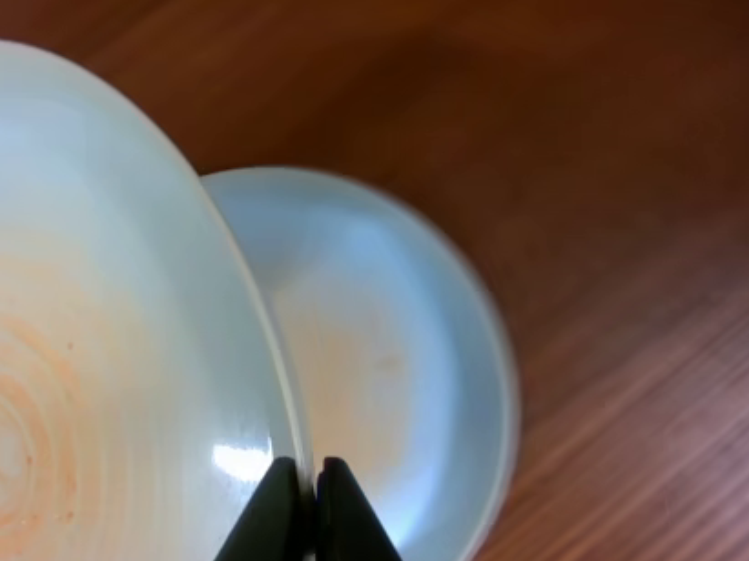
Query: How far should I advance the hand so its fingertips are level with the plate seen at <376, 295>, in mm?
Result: 148 mm
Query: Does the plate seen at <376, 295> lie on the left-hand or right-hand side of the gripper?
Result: right
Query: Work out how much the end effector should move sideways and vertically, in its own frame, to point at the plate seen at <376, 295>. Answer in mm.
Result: right by 27 mm / down by 42 mm
